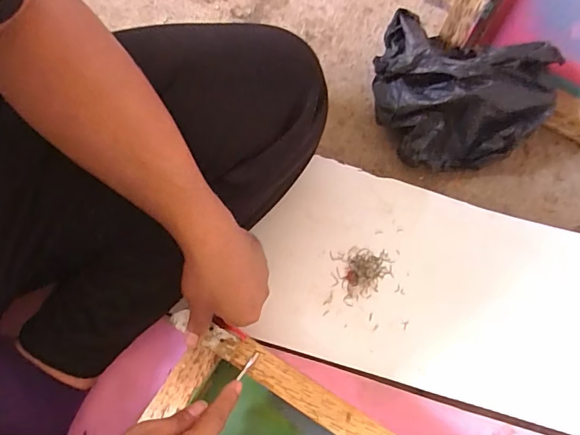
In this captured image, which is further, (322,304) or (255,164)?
(322,304)

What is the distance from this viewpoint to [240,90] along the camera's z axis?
431mm

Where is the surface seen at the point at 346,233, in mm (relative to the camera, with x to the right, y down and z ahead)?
(68, 20, 551)

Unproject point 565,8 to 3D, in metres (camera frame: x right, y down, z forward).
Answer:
(0.292, -0.222, 0.481)

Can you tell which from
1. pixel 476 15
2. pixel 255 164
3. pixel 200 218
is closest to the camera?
pixel 200 218

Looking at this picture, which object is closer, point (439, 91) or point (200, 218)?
point (200, 218)

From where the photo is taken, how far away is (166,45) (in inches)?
16.95

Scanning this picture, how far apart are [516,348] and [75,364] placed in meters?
0.48

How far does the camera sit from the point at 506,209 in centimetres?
56.2

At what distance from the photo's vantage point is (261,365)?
1.570ft

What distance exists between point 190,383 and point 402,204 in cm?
32.0

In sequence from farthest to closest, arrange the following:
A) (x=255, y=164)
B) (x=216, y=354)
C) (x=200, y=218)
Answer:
(x=216, y=354), (x=255, y=164), (x=200, y=218)

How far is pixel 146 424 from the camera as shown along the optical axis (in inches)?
15.23

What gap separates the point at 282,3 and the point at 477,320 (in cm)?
50.9

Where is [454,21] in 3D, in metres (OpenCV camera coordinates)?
(0.199, -0.237, 0.546)

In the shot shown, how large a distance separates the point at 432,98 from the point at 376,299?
0.24 meters

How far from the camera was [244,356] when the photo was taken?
0.48 metres

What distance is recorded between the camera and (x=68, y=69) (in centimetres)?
32.0

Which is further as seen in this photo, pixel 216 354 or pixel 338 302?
pixel 338 302

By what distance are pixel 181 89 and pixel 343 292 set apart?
28.8cm

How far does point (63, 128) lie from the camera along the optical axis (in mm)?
343

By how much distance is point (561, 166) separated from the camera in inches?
22.65

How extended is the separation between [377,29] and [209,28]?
11.71 inches
